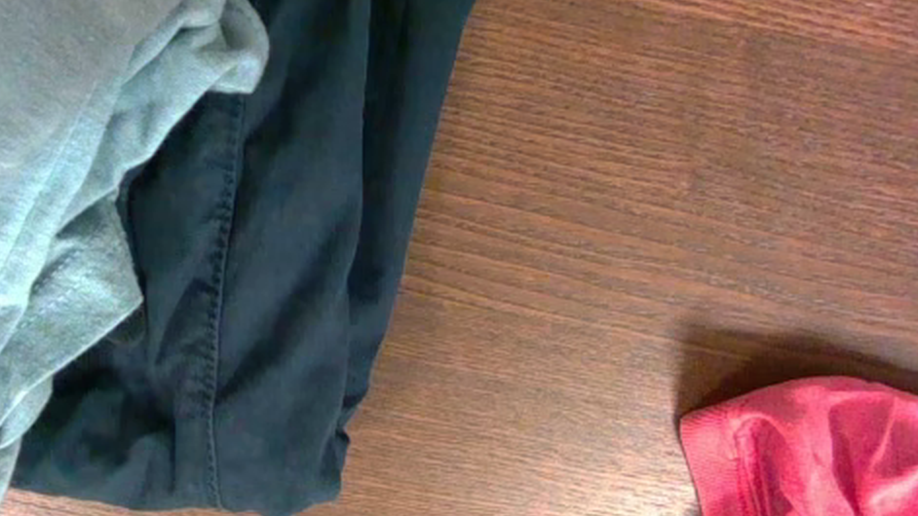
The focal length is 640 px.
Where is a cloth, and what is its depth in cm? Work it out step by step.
Location: (195, 417)
Endpoints: (128, 202), (398, 280)
Apparent size = sqrt((398 - 128)**2 + (280 - 202)**2) = 281 px
Actual size ~ 8.2 cm
Distance from the camera = focal length * actual size / apparent size = 640 * 8.2 / 281 = 18.7 cm
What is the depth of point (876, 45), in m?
0.20
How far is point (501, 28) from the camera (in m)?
0.20
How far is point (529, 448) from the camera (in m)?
0.23
